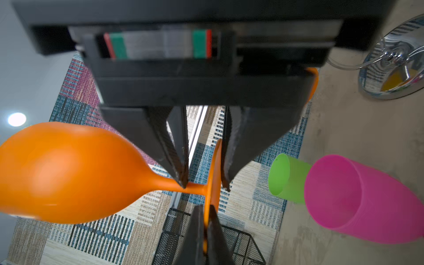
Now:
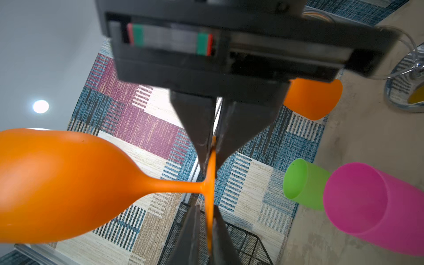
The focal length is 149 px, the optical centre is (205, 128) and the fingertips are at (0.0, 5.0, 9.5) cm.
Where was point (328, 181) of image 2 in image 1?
[308, 176]
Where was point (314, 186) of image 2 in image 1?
[295, 181]
